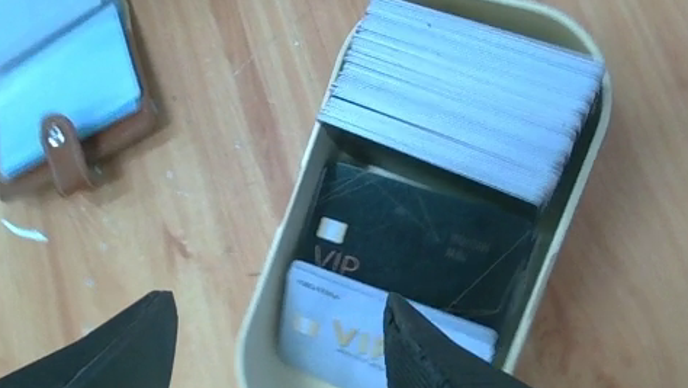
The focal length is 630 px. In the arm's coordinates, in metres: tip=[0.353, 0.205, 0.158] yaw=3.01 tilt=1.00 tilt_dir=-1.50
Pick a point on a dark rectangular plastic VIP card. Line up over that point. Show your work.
Dark rectangular plastic VIP card: at (424, 243)
Spot straight below the gripper: (363, 300)
Offset right in the image ≈ 0.024 m
Offset up in the image ≈ 0.022 m
Image right, in the arm's axes = (cos(yaw), sin(yaw)) = (cos(3.01), sin(3.01)) = (-0.991, 0.131)
Image up, in the arm's axes = (-sin(yaw), cos(yaw)) = (-0.131, -0.991)
Move = offset right · image right + offset up · image up = 0.024 · (-0.991, 0.131) + 0.022 · (-0.131, -0.991) = (-0.027, -0.019) m
New position = tip + move = (0.353, 0.205) + (-0.027, -0.019) = (0.326, 0.186) m
Length of the move = √((-0.027)² + (-0.019)²) = 0.033 m
Already lined up (within 0.02 m)? 0.033 ≥ 0.02, so no
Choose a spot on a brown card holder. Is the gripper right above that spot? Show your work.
Brown card holder: at (70, 170)
Spot straight below the gripper: (363, 300)
Offset right in the image ≈ -0.150 m
Offset up in the image ≈ 0.063 m
Image right, in the arm's axes = (cos(yaw), sin(yaw)) = (cos(3.01), sin(3.01)) = (-0.991, 0.131)
Image up, in the arm's axes = (-sin(yaw), cos(yaw)) = (-0.131, -0.991)
Move = offset right · image right + offset up · image up = -0.150 · (-0.991, 0.131) + 0.063 · (-0.131, -0.991) = (0.140, -0.082) m
New position = tip + move = (0.353, 0.205) + (0.140, -0.082) = (0.493, 0.123) m
Length of the move = √(0.140² + (-0.082)²) = 0.162 m
Lined up (within 0.02 m)? 0.162 ≥ 0.02, so no
